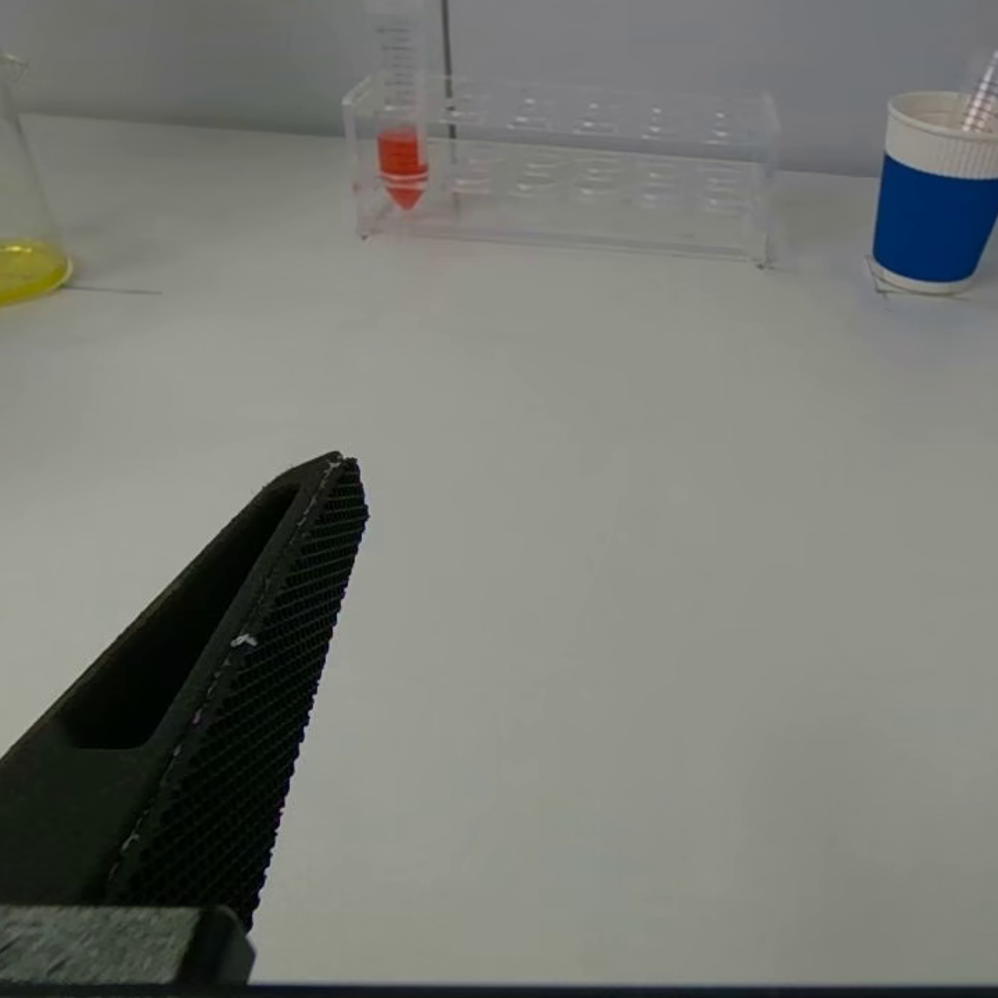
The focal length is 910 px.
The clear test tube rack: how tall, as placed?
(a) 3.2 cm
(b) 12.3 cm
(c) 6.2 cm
a
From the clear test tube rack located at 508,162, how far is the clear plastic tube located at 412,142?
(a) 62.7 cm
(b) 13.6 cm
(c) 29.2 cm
b
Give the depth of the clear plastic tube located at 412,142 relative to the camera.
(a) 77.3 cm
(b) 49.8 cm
b
